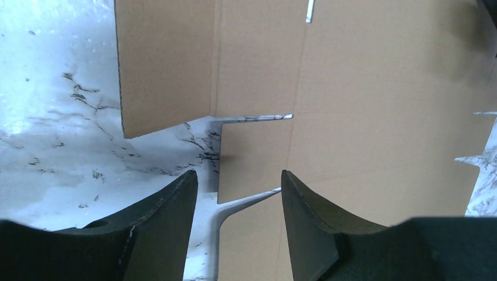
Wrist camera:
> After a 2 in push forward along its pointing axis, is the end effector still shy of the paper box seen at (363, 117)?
Yep
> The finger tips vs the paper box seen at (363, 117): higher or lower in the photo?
Lower
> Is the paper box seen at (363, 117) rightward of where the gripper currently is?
Yep
